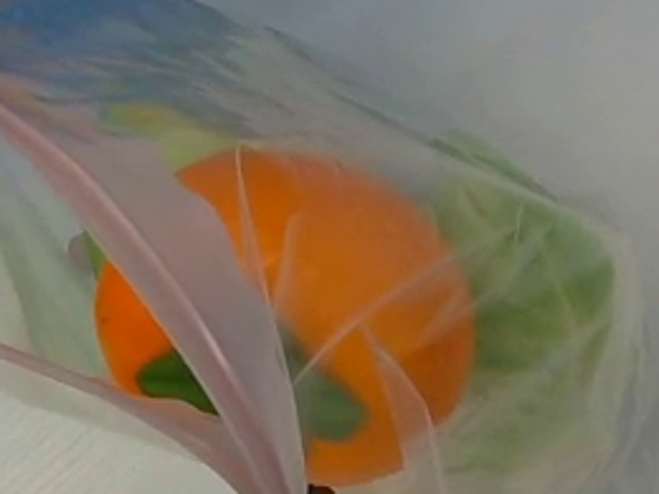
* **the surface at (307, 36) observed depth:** 17.7 in
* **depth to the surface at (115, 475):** 15.6 in
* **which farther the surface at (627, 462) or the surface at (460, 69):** the surface at (460, 69)
